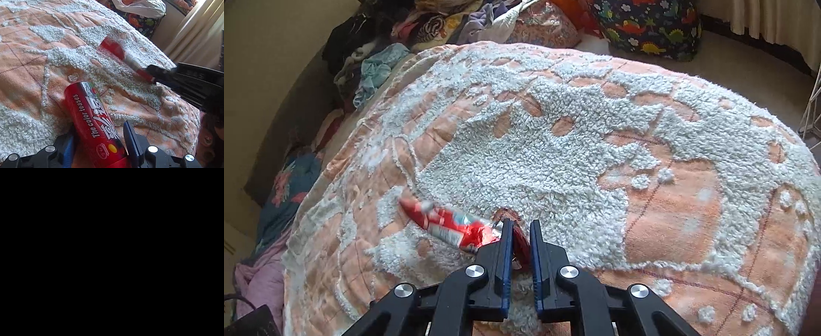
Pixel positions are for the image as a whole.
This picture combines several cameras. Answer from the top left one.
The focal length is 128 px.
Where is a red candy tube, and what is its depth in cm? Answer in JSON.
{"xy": [98, 133], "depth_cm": 8.9}
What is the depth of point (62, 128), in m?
0.10
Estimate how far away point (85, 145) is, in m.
0.09
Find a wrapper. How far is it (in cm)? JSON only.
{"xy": [117, 50], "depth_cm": 17.2}
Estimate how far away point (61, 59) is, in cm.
13.5
